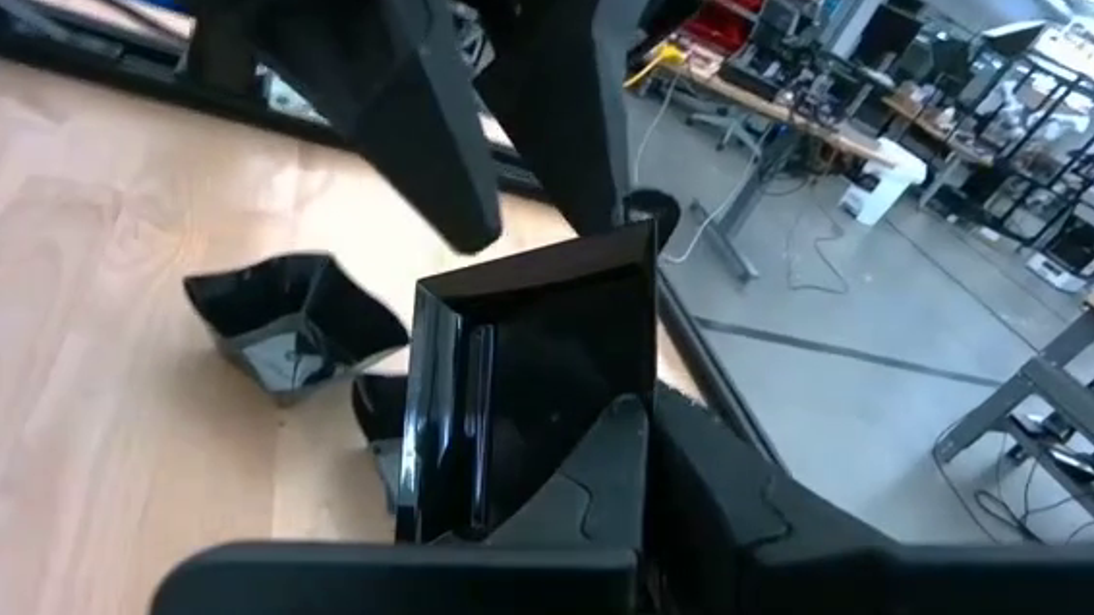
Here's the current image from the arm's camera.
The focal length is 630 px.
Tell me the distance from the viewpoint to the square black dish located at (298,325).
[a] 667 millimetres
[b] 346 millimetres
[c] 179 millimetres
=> [b] 346 millimetres
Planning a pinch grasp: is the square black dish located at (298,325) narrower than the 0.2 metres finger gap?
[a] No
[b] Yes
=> [b] Yes
